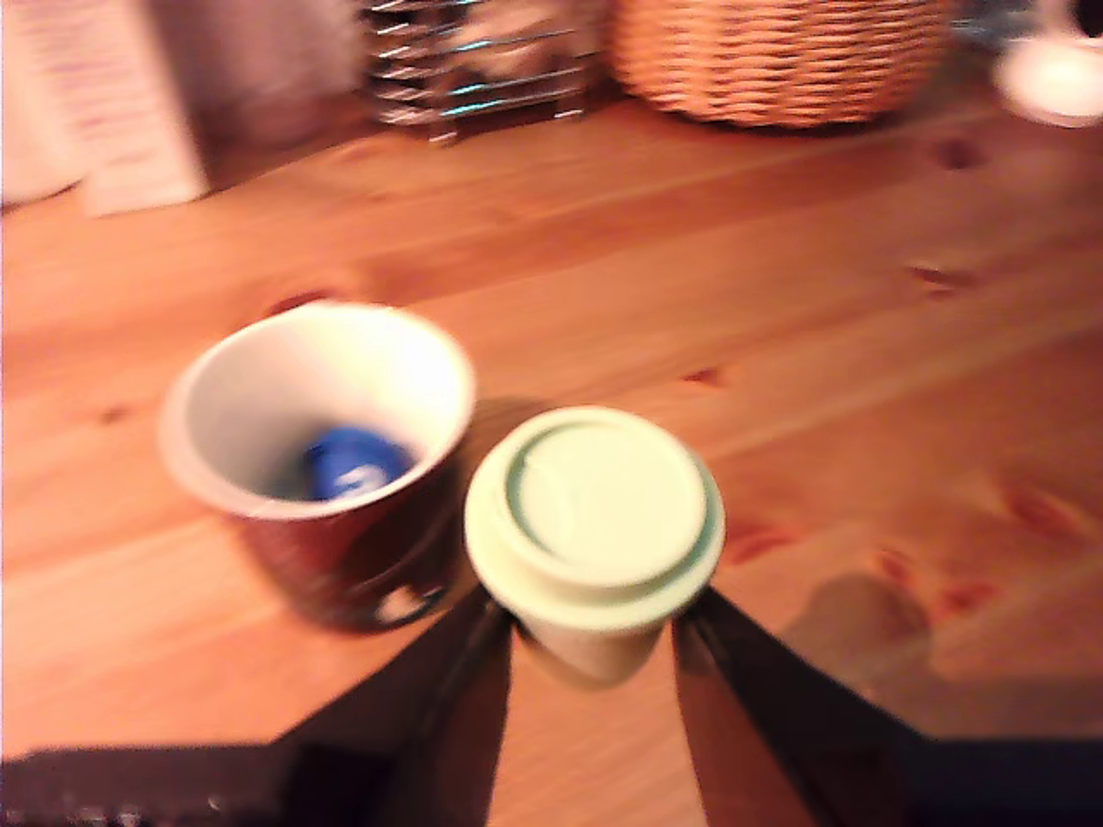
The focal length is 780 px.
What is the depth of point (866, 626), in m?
0.268
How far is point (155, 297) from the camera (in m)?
0.373
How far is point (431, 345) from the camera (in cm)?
24.2
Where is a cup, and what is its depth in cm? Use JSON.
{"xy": [319, 452], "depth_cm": 26.8}
